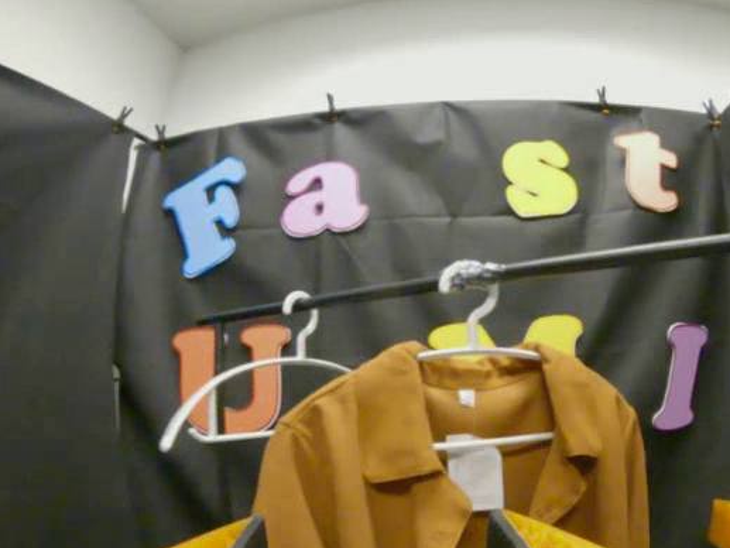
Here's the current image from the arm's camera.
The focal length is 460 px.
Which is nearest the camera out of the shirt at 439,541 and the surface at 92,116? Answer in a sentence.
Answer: Weighing the shirt at 439,541 against the surface at 92,116 for camera distance, the nearer is the shirt at 439,541.
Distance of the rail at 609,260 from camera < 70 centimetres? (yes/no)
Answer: Yes.
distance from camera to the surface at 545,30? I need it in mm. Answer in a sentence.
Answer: The surface at 545,30 appears at a camera distance of 1693 millimetres.
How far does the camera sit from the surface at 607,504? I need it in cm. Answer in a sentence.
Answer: Measured from the camera, the surface at 607,504 is 32.1 centimetres away.
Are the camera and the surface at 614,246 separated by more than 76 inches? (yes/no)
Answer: No.
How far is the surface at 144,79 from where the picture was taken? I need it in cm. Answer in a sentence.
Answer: Measured from the camera, the surface at 144,79 is 181.3 centimetres away.
